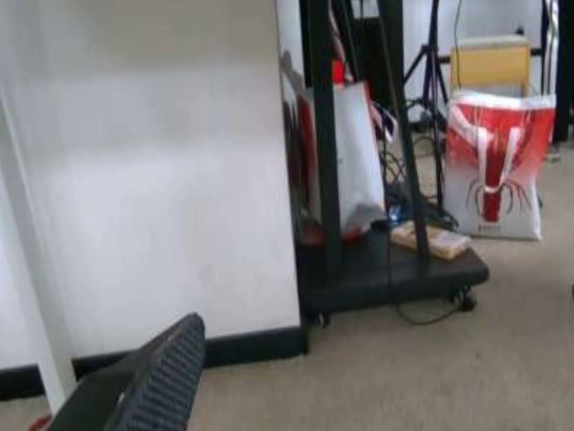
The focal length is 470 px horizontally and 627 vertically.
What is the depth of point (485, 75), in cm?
210.7
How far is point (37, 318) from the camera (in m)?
0.775
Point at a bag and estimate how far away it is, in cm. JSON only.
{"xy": [497, 133], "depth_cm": 132.6}
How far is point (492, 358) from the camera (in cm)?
91.9
